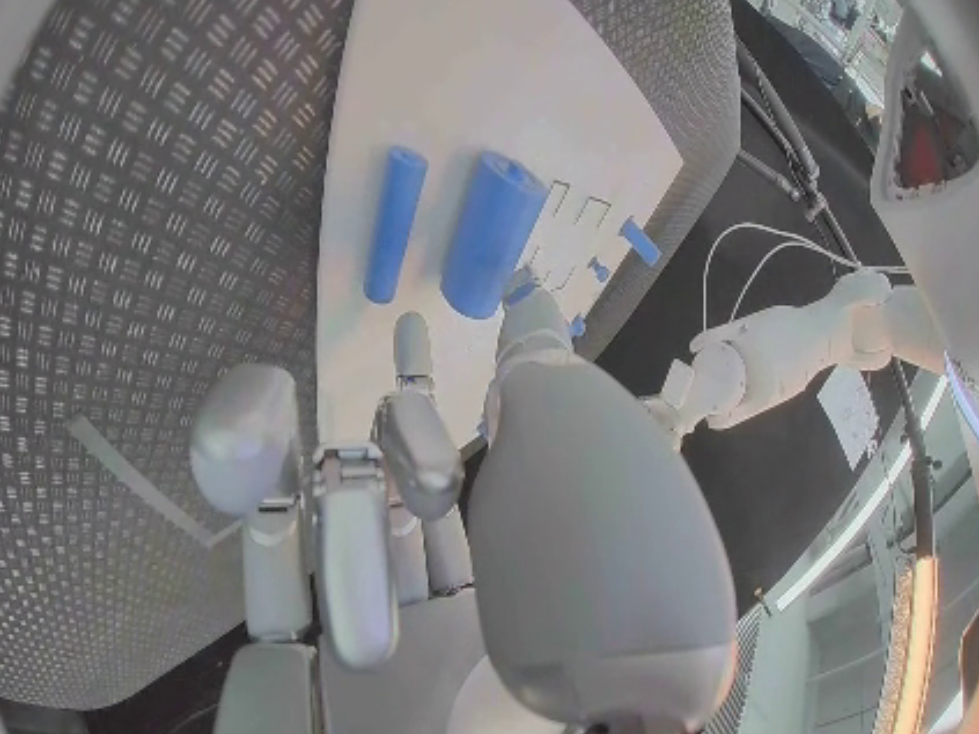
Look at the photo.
The estimated width of the thick blue cylinder near x=491, y=237 is 3 cm.
A string stretched from the thinner blue rod near x=394, y=223 to the thick blue cylinder near x=491, y=237 would measure 5 cm.
Along the camera's viewing axis, the thick blue cylinder near x=491, y=237 is 13 cm out.
